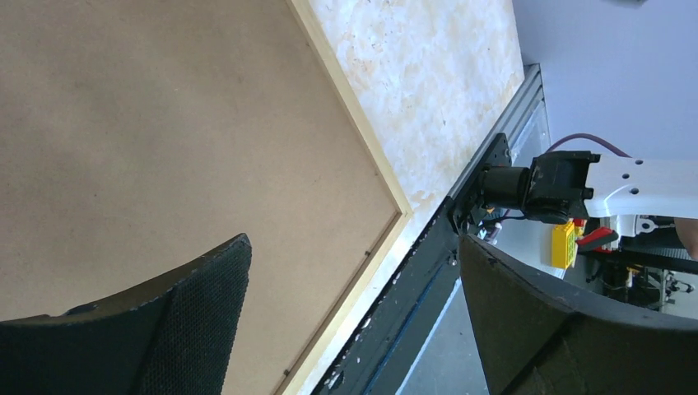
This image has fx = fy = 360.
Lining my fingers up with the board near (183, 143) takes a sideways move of 11.2 centimetres to the left.
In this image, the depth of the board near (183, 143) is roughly 23.1 centimetres.
